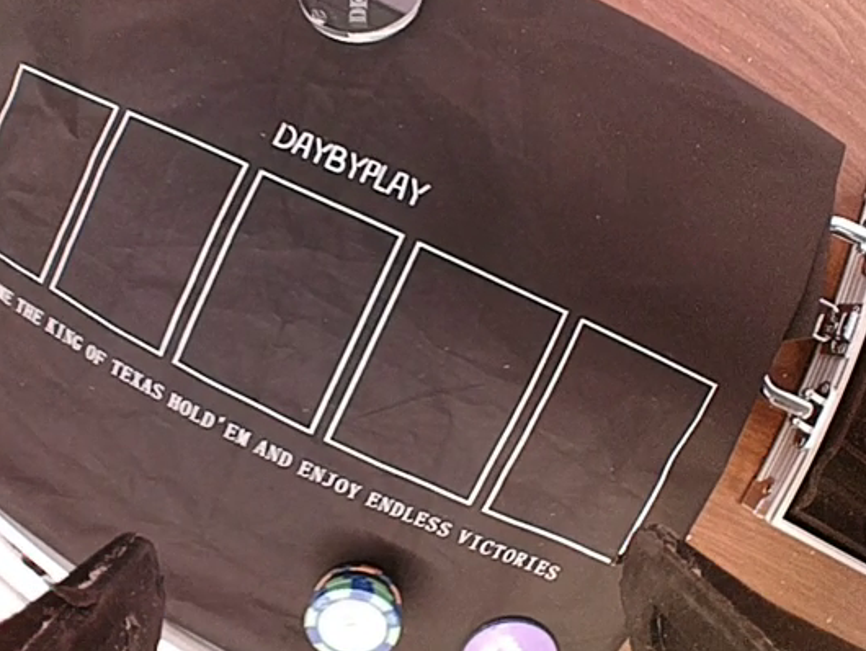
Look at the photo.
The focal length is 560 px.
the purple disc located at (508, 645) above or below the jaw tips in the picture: below
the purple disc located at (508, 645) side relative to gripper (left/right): right
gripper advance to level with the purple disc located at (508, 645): 71 millimetres
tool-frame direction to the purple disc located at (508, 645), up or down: down
